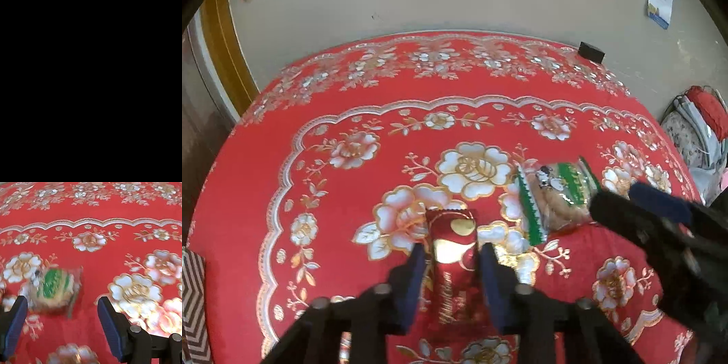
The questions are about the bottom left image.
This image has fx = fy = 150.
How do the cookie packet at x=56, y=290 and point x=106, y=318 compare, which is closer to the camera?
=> point x=106, y=318
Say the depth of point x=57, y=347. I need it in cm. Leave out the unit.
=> 13.8
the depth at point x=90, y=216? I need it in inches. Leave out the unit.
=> 10.0
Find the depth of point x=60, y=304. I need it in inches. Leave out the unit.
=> 5.7
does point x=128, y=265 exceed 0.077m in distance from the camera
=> Yep.
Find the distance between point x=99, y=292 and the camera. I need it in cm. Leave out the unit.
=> 17.2
